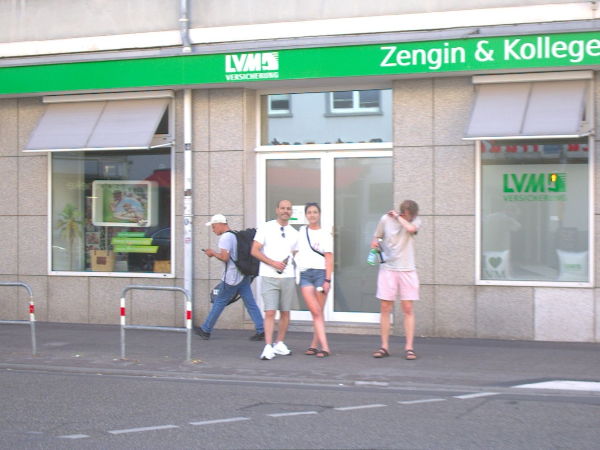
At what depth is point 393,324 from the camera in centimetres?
1434

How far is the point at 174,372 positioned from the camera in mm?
14007

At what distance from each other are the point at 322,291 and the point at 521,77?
3506mm

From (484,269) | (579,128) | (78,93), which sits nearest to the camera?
(579,128)

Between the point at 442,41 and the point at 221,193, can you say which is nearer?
the point at 442,41

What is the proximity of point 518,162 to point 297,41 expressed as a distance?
334 cm

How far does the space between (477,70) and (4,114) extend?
751cm

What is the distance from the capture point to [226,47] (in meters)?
17.6

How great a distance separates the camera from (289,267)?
14605 millimetres

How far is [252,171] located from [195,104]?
48.6 inches

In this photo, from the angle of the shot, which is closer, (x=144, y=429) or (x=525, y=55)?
(x=144, y=429)

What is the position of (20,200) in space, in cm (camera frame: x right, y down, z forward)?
(-414, -36, 1906)

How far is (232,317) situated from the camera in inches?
632

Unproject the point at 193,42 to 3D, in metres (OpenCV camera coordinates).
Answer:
(-1.47, -2.49, 17.70)

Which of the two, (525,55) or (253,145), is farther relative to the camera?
(253,145)

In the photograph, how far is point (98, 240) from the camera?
19.6 m

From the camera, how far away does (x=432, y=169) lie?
16.2 metres

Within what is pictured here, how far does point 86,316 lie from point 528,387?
7.91 meters

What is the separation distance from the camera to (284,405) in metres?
11.5

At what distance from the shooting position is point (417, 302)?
14.2 m

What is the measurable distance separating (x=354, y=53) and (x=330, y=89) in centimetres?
56

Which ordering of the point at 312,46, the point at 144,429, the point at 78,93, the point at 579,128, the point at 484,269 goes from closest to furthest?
the point at 144,429
the point at 579,128
the point at 484,269
the point at 312,46
the point at 78,93

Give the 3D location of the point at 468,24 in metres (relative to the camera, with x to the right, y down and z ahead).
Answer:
(2.11, -2.49, 16.01)
